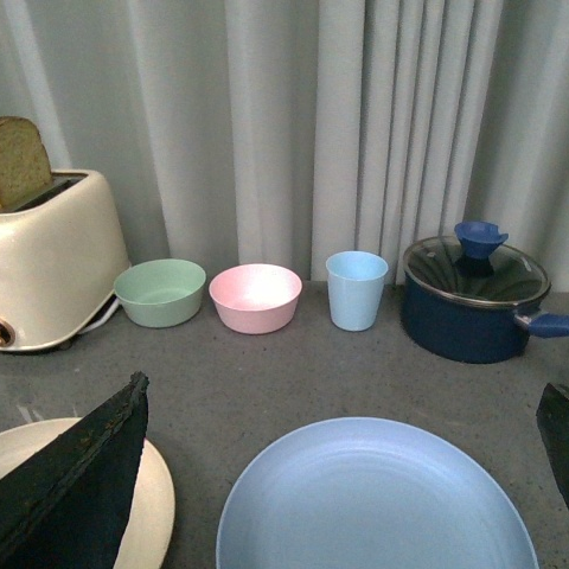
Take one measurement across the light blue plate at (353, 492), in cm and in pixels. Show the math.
Actual span ≈ 21.3 cm
Opposite edges: (230, 493), (504, 493)
Span in pixels = 504 - 230 = 274 px
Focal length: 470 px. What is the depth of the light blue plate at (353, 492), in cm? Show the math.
Distance = focal length * actual span / span in pixels = 470 * 21.3 / 274 = 36.5 cm
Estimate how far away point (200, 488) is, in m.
0.397
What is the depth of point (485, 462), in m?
0.424
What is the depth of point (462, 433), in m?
0.453
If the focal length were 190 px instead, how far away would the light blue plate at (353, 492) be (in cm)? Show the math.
Distance = focal length * actual span / span in pixels = 190 * 21.3 / 274 = 14.8 cm
